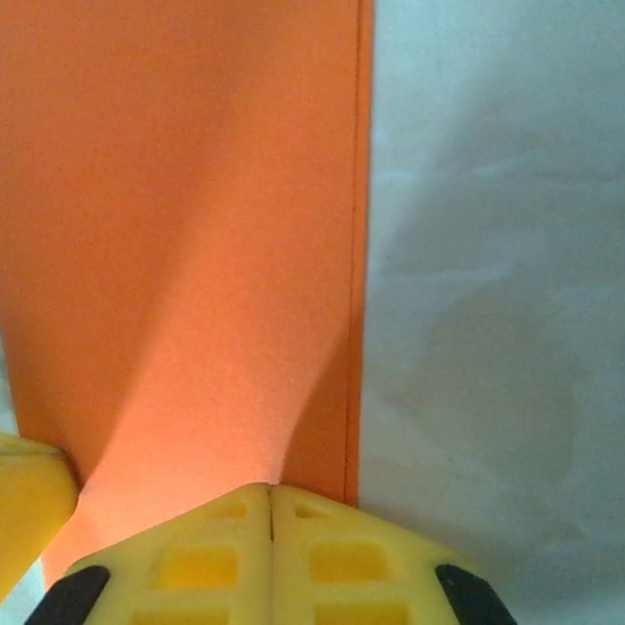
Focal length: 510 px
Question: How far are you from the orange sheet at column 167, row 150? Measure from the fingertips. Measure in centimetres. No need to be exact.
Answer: My estimate: 7 cm.

